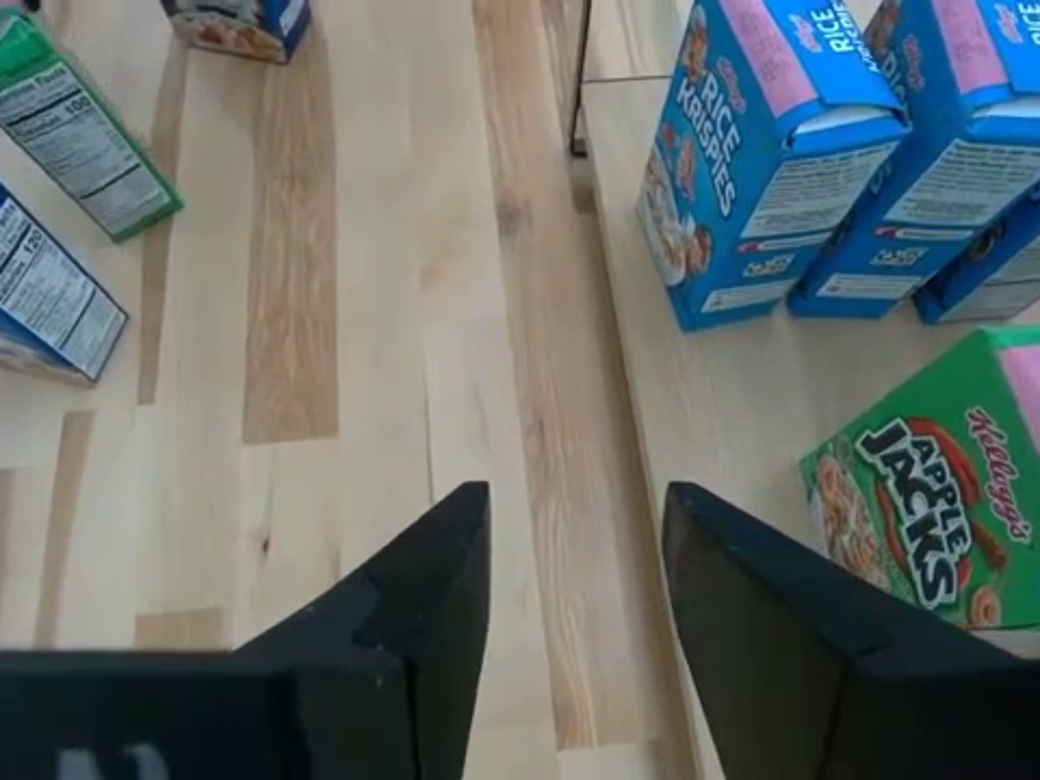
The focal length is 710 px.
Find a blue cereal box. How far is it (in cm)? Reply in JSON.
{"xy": [781, 122], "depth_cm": 19.6}
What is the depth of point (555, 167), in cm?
39.8
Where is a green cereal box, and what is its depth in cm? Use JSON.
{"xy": [1004, 488], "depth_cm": 17.1}
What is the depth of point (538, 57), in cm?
43.2
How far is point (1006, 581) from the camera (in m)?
0.170
